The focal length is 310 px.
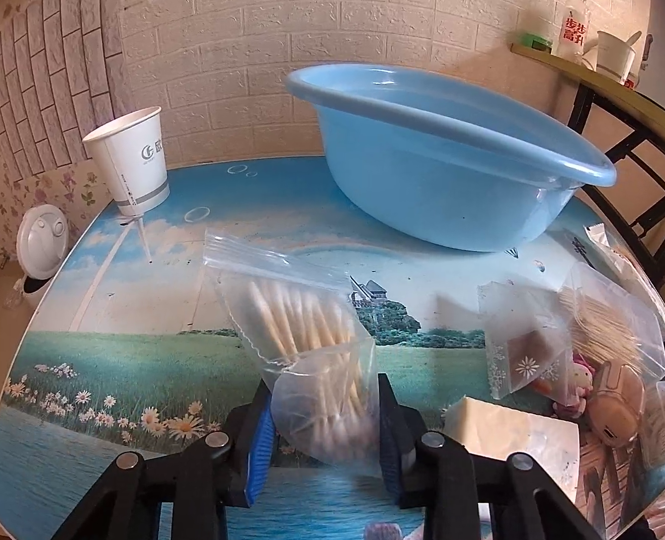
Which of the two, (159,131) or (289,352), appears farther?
(159,131)

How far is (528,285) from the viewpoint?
0.179m

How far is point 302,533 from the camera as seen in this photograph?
0.080 meters

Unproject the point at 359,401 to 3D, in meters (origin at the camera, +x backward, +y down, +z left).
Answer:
(-0.099, 0.045, -0.010)

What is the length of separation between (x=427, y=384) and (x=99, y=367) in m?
0.170

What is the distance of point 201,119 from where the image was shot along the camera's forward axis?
24.50 inches

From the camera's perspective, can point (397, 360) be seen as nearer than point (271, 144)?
Yes

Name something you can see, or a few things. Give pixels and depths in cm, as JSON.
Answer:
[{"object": "white packet", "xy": [510, 434], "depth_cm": 8.8}, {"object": "paper cup", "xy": [130, 159], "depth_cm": 19.3}, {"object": "table", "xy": [137, 355], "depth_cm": 13.2}, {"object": "blue basin", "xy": [451, 166], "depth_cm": 13.5}]

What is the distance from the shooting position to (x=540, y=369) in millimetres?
107

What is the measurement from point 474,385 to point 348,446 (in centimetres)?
7.2

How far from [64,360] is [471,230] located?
0.256m

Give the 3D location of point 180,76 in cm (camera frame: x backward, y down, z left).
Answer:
(-53.7, -45.7, 33.9)

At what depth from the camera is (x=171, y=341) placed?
0.140m

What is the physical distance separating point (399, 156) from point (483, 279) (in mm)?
95

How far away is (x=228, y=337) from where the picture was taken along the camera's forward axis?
143 mm

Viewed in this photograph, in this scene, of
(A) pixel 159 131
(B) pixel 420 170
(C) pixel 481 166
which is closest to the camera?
(C) pixel 481 166

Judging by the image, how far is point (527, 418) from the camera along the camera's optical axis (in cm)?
9.3

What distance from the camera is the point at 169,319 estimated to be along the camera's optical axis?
0.149m
